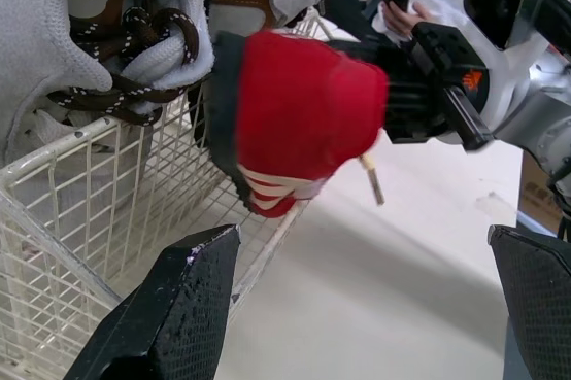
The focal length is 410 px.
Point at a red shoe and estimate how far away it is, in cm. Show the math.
Location: (303, 113)
Opposite edges: (208, 115), (374, 140)
Size in the image = √((374 − 208)² + (140 − 115)²) = 168 px
Real size ≈ 6.5 cm
Distance = focal length × real size ÷ size in the image = 410 × 6.5 ÷ 168 = 15.9 cm
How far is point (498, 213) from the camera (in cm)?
48.9
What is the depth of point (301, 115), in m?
0.147
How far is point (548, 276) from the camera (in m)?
0.076
